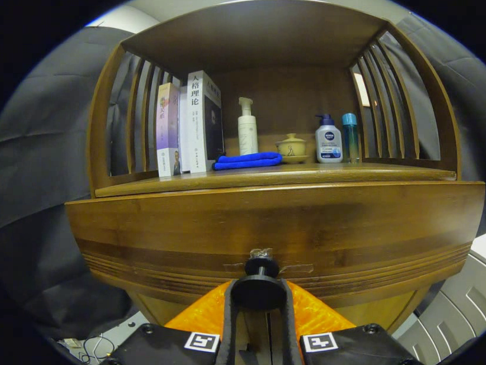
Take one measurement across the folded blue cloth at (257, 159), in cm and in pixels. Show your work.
Real size ~ 13.9 cm
Edges: (213, 163), (282, 157)
Size in pixels = sqrt((282 - 213)**2 + (163 - 157)**2) = 69 px
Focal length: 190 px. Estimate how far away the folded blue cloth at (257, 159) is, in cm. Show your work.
Distance from the camera = focal length * real size / size in pixels = 190 * 13.9 / 69 = 38.3 cm
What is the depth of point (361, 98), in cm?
41.5
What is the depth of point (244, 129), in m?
0.415
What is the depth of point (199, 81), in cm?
31.4
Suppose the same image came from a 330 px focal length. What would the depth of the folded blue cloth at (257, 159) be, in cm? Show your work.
Distance from the camera = focal length * real size / size in pixels = 330 * 13.9 / 69 = 66.5 cm
